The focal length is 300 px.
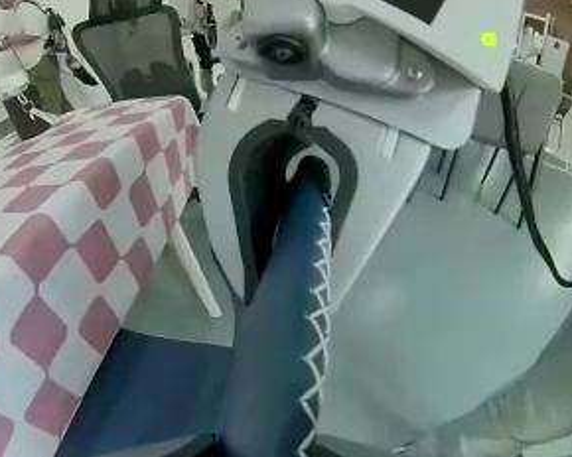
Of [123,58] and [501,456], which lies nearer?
[501,456]

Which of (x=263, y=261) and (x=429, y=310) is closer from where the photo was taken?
(x=263, y=261)

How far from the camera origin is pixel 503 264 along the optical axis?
1.268 metres

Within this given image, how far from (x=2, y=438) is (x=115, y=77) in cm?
136.7

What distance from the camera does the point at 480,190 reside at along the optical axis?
1.730 metres

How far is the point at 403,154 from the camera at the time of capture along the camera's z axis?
4.67 inches

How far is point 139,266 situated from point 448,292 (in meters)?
1.156

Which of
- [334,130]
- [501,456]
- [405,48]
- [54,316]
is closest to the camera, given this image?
[405,48]

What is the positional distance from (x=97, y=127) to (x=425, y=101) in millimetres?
602

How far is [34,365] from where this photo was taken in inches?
9.57

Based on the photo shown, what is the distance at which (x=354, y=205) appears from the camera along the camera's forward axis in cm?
12.7

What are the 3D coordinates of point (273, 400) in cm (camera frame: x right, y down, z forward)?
(-0.3, 5.6, 8.5)

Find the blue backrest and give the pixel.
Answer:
(279, 347)

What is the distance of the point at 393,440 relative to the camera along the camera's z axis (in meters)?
0.709

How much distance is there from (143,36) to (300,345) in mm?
1553

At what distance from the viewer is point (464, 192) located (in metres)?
1.707

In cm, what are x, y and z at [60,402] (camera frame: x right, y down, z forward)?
(-29.6, 21.9, 27.3)

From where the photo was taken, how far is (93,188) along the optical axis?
14.15 inches
